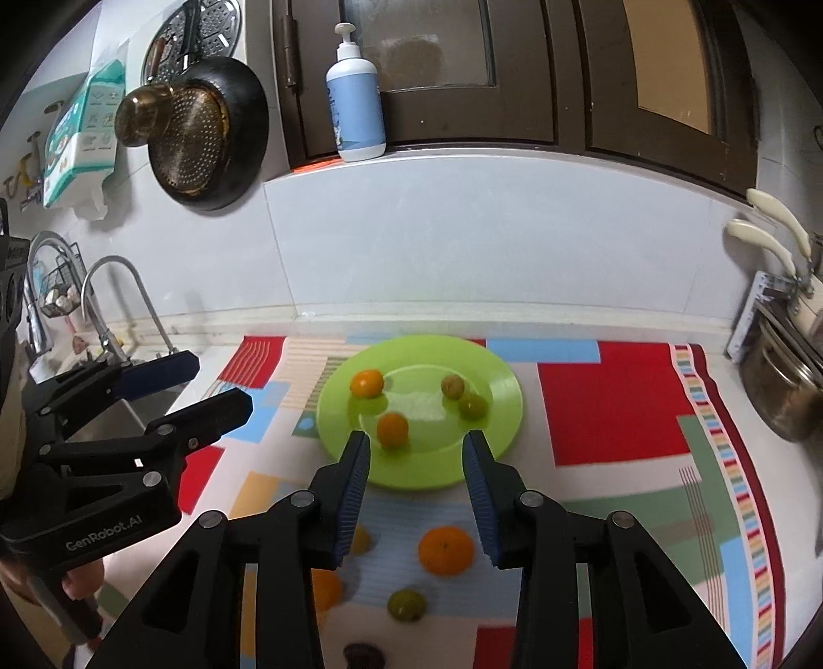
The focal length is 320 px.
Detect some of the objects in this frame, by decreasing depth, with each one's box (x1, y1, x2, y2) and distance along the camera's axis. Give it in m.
- green plate: [317, 336, 523, 490], 0.388 m
- orange fruit: [350, 369, 384, 399], 0.344 m
- small brown fruit: [441, 375, 465, 400], 0.335 m
- small green fruit: [458, 393, 488, 421], 0.309 m
- orange fruit: [376, 412, 409, 448], 0.294 m
- blue white pump bottle: [326, 23, 386, 162], 0.255 m
- orange fruit: [418, 526, 475, 576], 0.191 m
- orange fruit: [312, 569, 342, 612], 0.171 m
- small green fruit: [387, 589, 427, 622], 0.166 m

